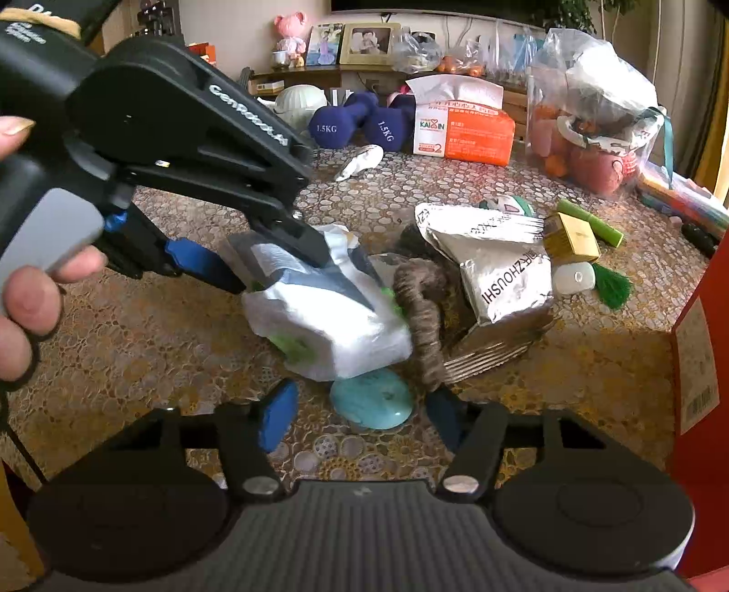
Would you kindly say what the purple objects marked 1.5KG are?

Dumbbells

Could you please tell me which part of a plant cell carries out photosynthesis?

The chloroplast

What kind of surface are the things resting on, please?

A tabletop with a brown pebble-like pattern

If you stretched a string from point (289, 64) straight to point (570, 150), how long would it be? [mm]

It's about 1860mm.

From the camera, how far is point (289, 64)? [mm]

Looks like 1604mm.

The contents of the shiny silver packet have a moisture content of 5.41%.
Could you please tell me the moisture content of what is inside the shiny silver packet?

The moisture content is 5.41%.

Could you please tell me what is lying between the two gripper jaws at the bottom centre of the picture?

It is a smooth, rounded turquoise object.

Can you tell me whether point (175, 119) or the turquoise disc at (372, 405) is closer to the camera?

Point (175, 119) is in front.

